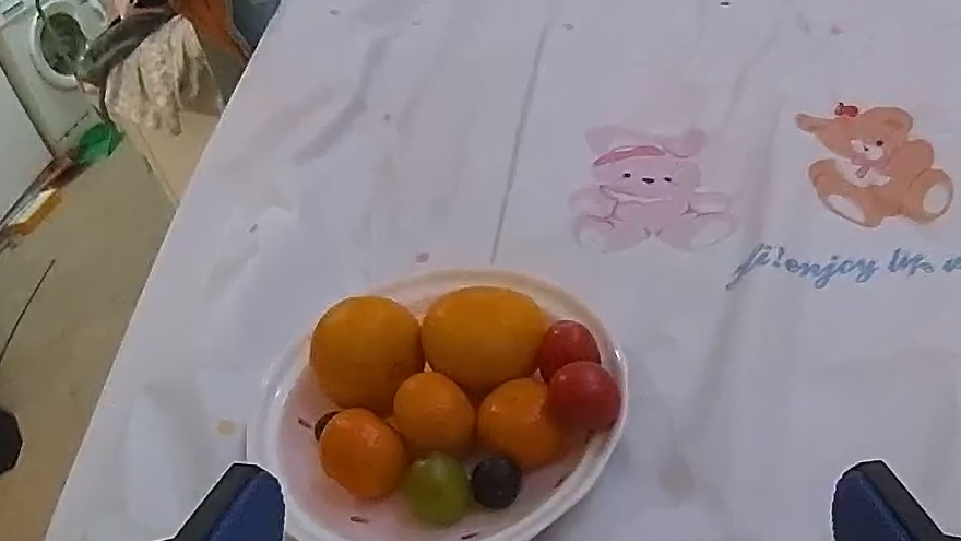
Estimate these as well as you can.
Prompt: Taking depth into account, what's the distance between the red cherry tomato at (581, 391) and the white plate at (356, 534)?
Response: 12.5 centimeters

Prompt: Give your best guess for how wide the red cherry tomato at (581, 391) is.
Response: 3.3 centimeters

